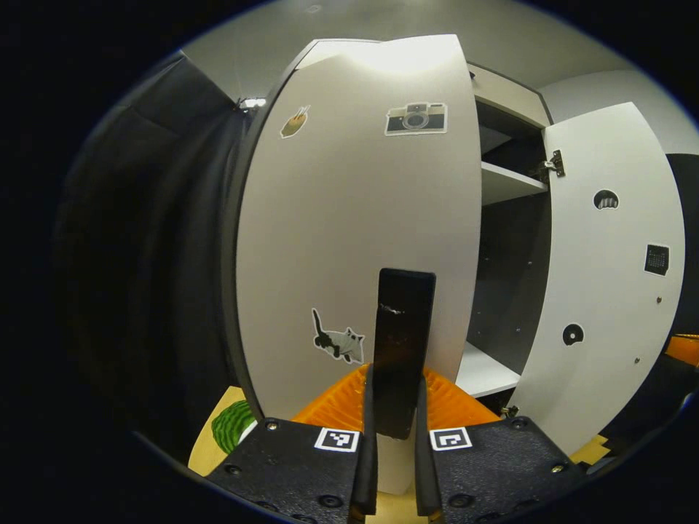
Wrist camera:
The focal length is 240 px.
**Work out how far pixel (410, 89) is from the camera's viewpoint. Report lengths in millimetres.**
145

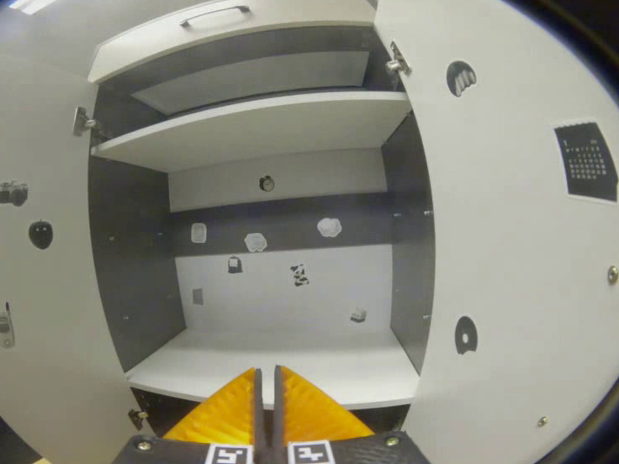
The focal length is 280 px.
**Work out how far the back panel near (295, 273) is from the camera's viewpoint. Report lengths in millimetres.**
613

